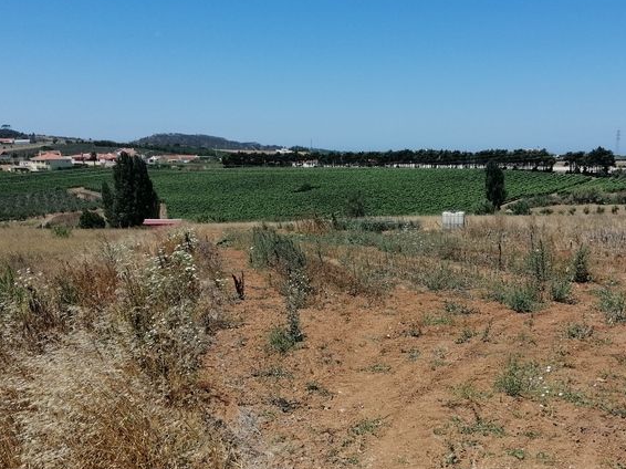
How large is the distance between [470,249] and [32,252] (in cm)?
1085

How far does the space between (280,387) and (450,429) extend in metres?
1.86

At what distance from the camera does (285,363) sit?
19.8ft

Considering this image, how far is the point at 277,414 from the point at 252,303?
3.59 metres

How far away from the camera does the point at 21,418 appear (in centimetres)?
353

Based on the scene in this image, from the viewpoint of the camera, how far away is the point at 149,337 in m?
5.10

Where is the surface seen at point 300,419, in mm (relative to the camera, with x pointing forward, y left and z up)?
(4777, 114, -1742)

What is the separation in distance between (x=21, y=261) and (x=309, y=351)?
7.31m

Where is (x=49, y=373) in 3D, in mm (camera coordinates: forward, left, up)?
(3964, 1932, -1034)

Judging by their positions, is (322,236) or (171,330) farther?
(322,236)

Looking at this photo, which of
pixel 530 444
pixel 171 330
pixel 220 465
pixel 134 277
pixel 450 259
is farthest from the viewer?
pixel 450 259

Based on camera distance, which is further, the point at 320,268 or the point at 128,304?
the point at 320,268

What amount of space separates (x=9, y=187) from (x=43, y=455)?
93376 millimetres

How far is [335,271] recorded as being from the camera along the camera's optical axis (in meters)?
10.0

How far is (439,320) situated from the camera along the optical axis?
25.0 ft

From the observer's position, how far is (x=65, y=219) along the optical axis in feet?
154

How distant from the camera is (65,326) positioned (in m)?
6.30

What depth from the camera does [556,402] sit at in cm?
481

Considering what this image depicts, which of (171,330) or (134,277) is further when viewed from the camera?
(134,277)

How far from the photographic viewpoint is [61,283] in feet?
24.9

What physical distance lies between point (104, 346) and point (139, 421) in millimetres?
1295

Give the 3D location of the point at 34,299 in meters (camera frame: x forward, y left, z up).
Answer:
(6.92, 3.51, -0.84)

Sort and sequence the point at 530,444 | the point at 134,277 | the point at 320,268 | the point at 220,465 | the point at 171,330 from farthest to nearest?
the point at 320,268
the point at 134,277
the point at 171,330
the point at 530,444
the point at 220,465
